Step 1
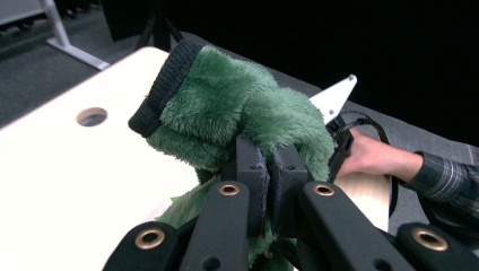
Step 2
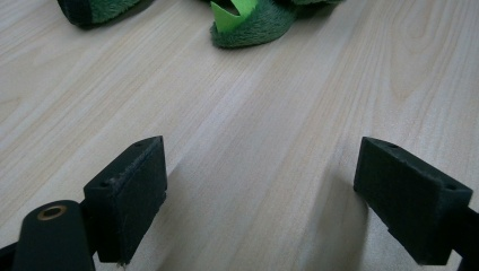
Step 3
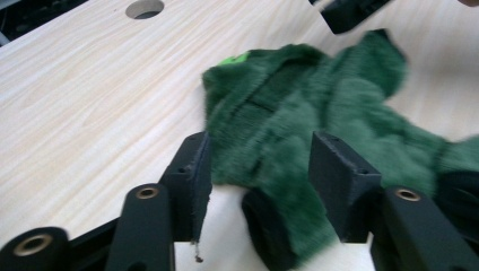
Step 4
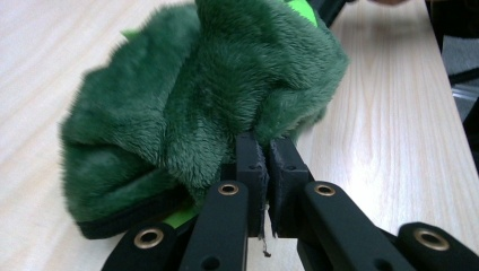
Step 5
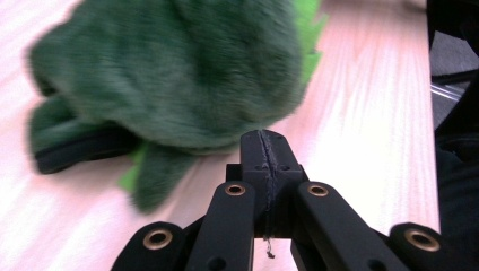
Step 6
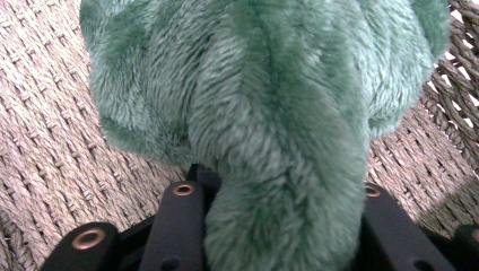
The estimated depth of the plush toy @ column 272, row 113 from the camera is 0.062 m.
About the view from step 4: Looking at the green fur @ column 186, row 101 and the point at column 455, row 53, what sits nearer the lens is the green fur @ column 186, row 101.
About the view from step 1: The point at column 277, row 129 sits 0.095 m from the camera.
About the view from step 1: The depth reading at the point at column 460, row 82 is 0.869 m.
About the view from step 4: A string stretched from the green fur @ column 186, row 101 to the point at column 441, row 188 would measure 0.161 m.
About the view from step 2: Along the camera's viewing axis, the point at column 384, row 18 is 0.155 m out.
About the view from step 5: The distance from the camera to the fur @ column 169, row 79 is 0.105 m.
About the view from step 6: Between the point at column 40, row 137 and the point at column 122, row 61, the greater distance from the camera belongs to the point at column 40, row 137.
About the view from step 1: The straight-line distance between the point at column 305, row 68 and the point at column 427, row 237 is 1.236 m.
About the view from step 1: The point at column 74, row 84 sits 1.409 m from the camera.
